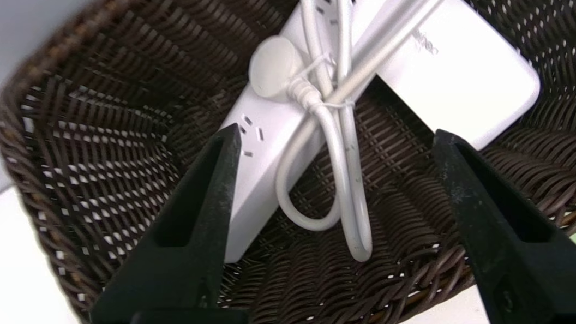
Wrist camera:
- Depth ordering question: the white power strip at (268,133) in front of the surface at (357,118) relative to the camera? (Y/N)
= Y
